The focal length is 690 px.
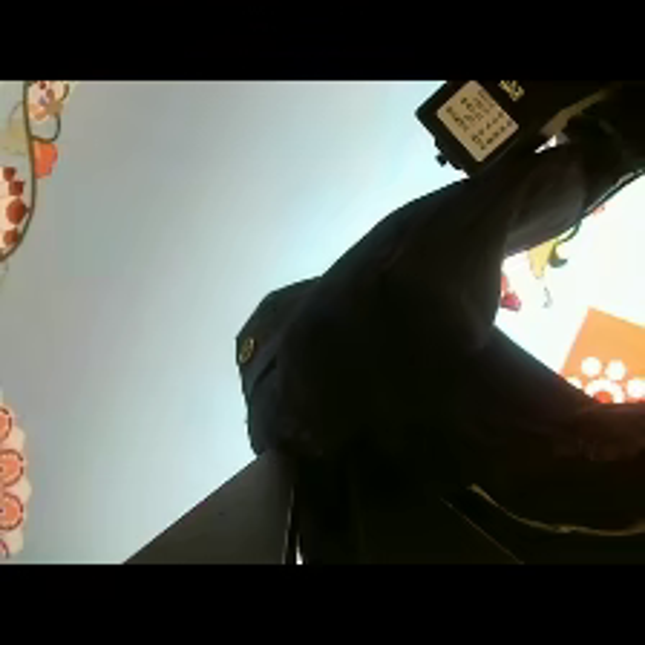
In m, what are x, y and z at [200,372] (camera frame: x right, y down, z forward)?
(-0.097, 0.037, 0.664)

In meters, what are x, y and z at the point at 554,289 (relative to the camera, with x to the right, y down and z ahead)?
(0.199, -0.035, 0.542)

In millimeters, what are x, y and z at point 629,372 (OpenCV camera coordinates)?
(244, 29, 514)

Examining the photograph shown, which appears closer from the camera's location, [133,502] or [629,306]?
[629,306]

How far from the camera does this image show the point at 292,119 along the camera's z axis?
0.657 m

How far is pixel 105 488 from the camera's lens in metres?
0.692

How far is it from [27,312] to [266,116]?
0.339 meters

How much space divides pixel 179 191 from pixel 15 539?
405 mm

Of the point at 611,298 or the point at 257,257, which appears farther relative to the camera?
the point at 257,257

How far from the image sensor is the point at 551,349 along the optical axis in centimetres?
53.8

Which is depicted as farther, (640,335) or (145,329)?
(145,329)

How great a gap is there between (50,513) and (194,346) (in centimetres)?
23.8

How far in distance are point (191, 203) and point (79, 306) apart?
167 millimetres

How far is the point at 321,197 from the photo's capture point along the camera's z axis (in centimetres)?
63.5

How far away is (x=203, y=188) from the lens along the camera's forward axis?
68.8 cm

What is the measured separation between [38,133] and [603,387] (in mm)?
646

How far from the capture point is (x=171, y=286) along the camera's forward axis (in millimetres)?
690

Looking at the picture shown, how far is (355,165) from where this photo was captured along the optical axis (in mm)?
624

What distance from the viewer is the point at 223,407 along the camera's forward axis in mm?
649

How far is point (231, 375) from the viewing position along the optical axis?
0.649 m

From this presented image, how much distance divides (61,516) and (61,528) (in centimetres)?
1.2
